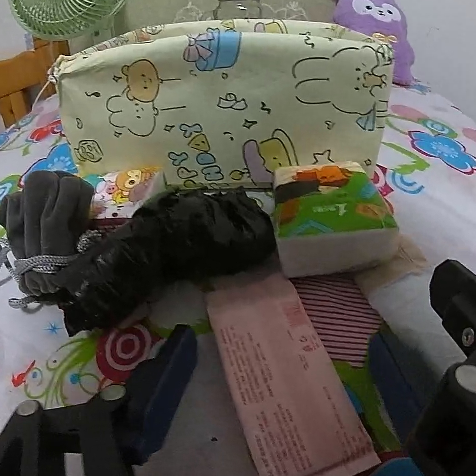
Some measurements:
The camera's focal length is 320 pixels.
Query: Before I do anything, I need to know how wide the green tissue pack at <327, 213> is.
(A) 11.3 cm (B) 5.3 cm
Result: B
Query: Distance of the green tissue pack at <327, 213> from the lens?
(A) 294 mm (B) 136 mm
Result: B
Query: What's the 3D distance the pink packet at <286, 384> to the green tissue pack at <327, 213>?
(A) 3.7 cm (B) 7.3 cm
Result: B
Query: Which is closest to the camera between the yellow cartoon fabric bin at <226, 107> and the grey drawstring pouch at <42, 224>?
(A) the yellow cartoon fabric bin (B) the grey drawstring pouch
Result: B
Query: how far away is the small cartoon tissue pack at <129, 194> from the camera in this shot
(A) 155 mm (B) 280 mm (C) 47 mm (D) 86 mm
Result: A
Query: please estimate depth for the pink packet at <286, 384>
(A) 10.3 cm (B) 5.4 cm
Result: A
